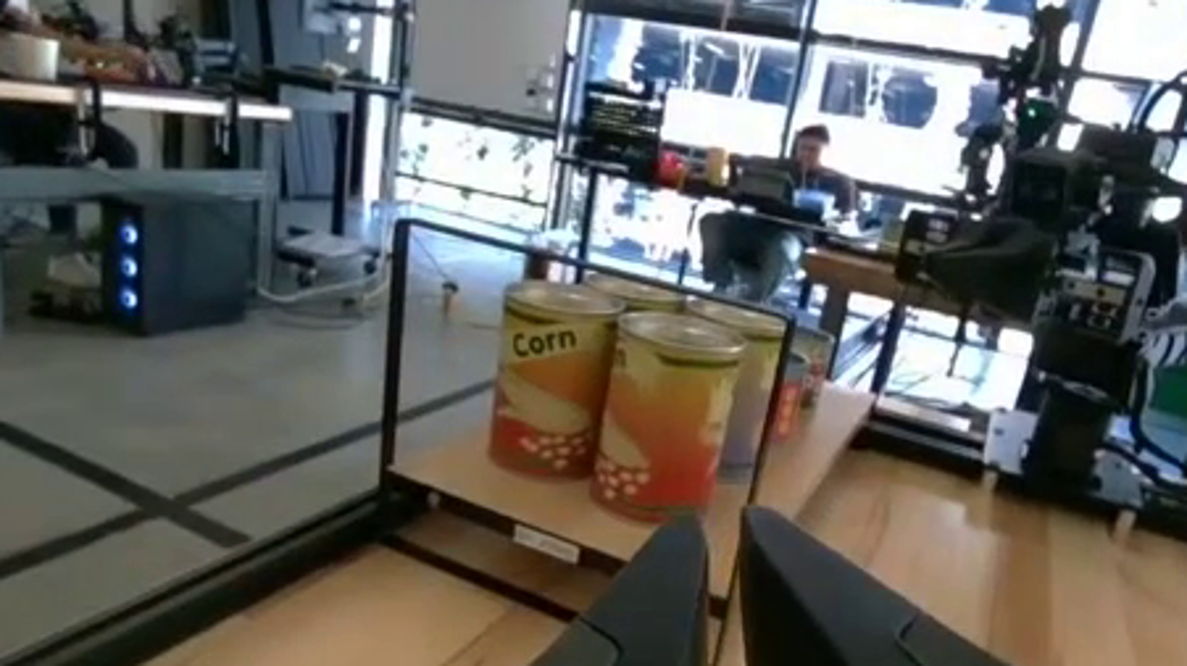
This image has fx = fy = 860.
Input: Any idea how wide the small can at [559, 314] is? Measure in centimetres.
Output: About 5.9 cm
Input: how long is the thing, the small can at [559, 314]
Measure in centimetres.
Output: About 10.6 cm
